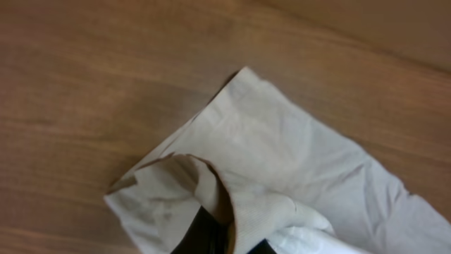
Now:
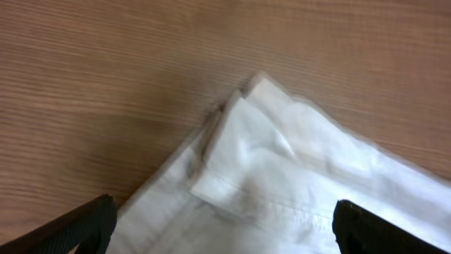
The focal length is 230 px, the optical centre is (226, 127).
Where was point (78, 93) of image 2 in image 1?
[135, 66]
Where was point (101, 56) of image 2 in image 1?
[150, 46]
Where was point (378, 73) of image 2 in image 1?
[317, 73]
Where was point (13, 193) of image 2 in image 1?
[94, 122]
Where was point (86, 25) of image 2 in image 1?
[142, 26]
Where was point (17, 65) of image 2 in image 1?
[99, 46]
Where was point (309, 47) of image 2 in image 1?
[276, 53]
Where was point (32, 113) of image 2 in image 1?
[107, 76]
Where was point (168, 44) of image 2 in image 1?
[191, 42]
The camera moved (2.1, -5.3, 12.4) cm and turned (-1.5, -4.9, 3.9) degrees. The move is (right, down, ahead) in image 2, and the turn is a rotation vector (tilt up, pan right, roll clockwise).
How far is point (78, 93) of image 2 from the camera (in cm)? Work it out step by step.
Match in image 1: (135, 66)
Lens distortion: small
With the camera's turn undone = (135, 66) rotated by (1.5, 4.9, -3.9) degrees = (153, 67)
Shift in x = 153 - 78 = 75 px
Pixels from centre = 153 - 226 = -73 px
Depth = (focal length * move right - pixels from centre * move ahead) / shift = (230 * 2.1 - (-73) * 12.4) / 75 = (483 - (-905.2)) / 75 = 1388.2 / 75 = 18.5 cm
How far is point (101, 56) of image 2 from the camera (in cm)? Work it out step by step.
Match in image 1: (150, 46)
Lens distortion: small
With the camera's turn undone = (150, 46) rotated by (1.5, 4.9, -3.9) degrees = (165, 46)
Shift in x = 165 - 101 = 64 px
Pixels from centre = 165 - 226 = -61 px
Depth = (focal length * move right - pixels from centre * move ahead) / shift = (230 * 2.1 - (-61) * 12.4) / 64 = (483 - (-756.4)) / 64 = 1239.4 / 64 = 19.4 cm
